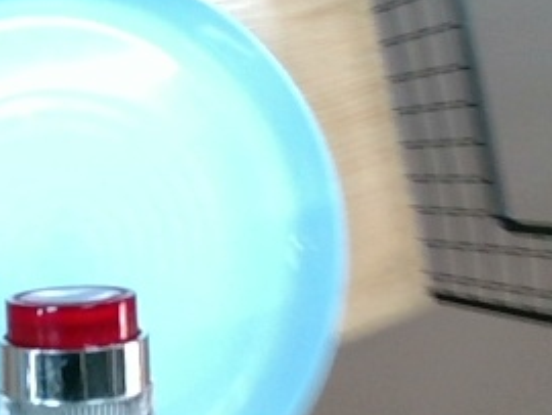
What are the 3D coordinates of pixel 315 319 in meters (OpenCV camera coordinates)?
(0.013, 0.038, 0.270)

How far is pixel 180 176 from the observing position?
0.257 m

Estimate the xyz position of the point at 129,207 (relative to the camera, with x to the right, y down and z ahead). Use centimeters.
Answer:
(-4.7, 0.0, 24.9)

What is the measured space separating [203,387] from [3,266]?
0.078m

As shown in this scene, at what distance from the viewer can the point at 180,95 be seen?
0.256 metres

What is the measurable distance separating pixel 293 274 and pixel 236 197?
0.111 feet

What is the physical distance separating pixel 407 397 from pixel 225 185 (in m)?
0.347

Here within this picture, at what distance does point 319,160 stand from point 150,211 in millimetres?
58

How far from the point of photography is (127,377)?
5.42 inches

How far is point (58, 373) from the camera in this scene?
13.0 cm

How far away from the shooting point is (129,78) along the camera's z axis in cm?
24.8

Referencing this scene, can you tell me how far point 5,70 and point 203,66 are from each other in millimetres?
63

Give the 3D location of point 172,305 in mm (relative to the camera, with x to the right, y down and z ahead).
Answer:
(-34, 32, 256)

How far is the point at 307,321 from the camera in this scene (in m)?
0.271

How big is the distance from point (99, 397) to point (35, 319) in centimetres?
1.7

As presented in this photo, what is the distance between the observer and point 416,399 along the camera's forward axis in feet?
1.861

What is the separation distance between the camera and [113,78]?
0.245 m

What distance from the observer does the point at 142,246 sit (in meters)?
0.251
